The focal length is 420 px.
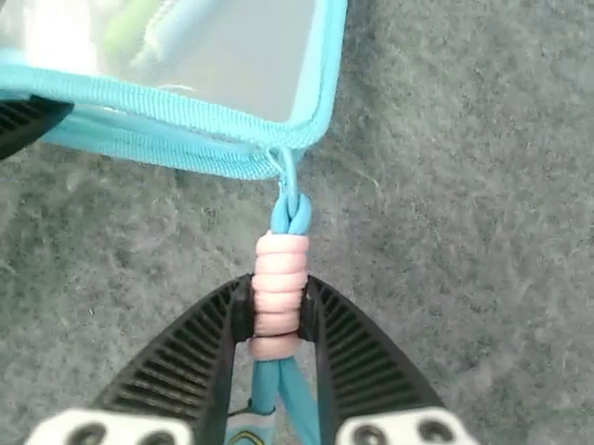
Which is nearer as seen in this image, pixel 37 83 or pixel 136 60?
pixel 37 83

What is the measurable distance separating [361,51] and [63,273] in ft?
0.655

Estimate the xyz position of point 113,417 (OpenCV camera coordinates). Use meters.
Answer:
(-0.034, 0.035, 0.075)

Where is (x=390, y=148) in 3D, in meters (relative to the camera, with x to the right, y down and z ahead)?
(0.048, -0.042, 0.237)

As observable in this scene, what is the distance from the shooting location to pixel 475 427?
233mm

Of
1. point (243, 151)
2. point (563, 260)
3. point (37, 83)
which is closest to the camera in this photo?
point (37, 83)

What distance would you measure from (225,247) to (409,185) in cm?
10.8

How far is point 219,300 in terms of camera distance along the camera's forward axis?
11.7cm

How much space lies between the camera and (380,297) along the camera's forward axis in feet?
0.761

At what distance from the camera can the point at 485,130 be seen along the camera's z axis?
0.245 meters

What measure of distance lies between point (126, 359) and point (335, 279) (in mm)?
115

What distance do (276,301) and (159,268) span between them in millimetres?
115

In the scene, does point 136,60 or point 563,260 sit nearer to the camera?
point 136,60

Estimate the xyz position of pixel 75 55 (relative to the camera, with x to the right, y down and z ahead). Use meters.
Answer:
(-0.114, -0.083, 0.207)

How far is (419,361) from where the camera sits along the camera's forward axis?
23.1cm

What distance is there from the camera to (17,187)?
0.694 feet

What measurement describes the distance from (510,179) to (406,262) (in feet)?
0.259

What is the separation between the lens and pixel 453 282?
0.238 metres

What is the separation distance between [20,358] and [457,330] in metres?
0.228

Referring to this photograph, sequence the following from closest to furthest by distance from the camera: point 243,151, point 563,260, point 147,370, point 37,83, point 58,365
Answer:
1. point 147,370
2. point 37,83
3. point 243,151
4. point 58,365
5. point 563,260

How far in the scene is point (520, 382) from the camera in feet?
0.780

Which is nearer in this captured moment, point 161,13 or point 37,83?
point 37,83

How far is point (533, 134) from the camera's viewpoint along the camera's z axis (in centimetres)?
24.8
